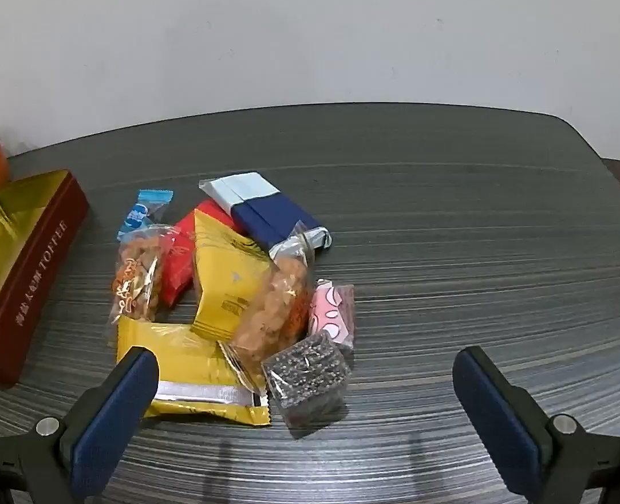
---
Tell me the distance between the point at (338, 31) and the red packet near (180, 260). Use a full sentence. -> In the real scene, the point at (338, 31) and the red packet near (180, 260) are separated by 33.7 cm, point to point.
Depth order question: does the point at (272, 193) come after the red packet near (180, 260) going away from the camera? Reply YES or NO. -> YES
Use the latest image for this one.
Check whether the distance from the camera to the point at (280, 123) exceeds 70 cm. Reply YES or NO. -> NO
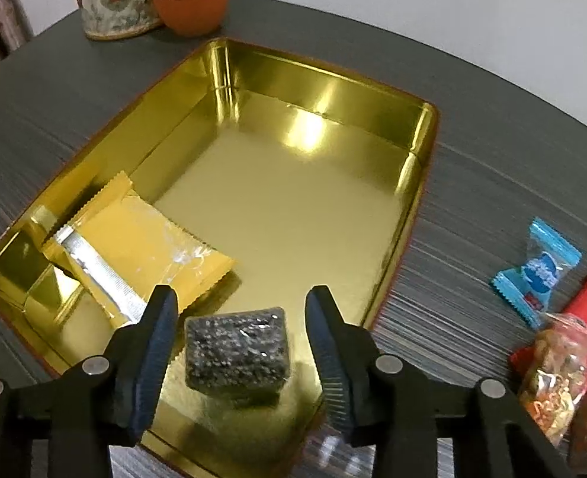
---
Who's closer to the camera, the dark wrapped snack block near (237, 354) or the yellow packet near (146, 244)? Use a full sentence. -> Depth-wise, of the dark wrapped snack block near (237, 354) and the yellow packet near (146, 244), the nearer is the dark wrapped snack block.
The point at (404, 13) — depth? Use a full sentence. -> The estimated depth of the point at (404, 13) from the camera is 32.5 cm.
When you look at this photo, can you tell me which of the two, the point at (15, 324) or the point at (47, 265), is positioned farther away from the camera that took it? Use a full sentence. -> In this photo, of the point at (15, 324) and the point at (47, 265), the more distant one is the point at (47, 265).
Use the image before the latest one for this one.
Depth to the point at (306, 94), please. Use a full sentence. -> In camera coordinates, the point at (306, 94) has a depth of 44.9 cm.
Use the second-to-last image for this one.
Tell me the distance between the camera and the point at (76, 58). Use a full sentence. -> The distance from the camera to the point at (76, 58) is 37.7 cm.
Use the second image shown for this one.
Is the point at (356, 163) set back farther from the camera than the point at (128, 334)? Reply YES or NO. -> YES
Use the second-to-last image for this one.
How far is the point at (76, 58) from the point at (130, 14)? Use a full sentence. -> As the crow flies, the point at (76, 58) to the point at (130, 14) is 11.4 cm.
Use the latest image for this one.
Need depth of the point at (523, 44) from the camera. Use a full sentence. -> From the lens, the point at (523, 44) is about 27.9 cm away.
